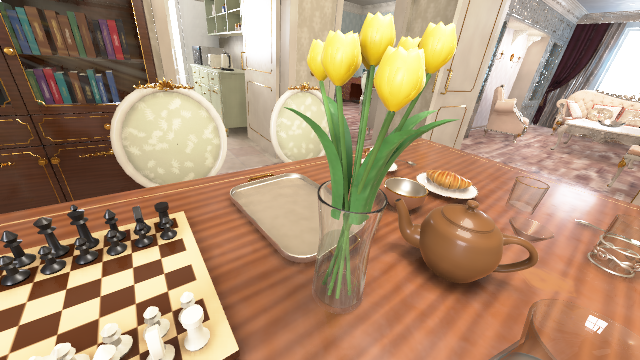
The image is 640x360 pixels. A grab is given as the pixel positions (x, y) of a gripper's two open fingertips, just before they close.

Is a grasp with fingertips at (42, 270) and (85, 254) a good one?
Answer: No

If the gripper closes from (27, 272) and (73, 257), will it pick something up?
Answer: Yes

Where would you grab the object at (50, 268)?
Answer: [[33, 269], [68, 255]]

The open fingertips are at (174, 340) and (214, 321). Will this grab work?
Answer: Yes

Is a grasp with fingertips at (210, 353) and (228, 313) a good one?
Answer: No

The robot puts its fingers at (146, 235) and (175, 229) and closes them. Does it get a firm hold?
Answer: No

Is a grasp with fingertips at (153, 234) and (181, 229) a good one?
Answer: Yes

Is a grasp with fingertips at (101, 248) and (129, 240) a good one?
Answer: Yes

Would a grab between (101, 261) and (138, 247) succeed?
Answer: No

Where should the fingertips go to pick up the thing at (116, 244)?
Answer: [[99, 246], [130, 245]]

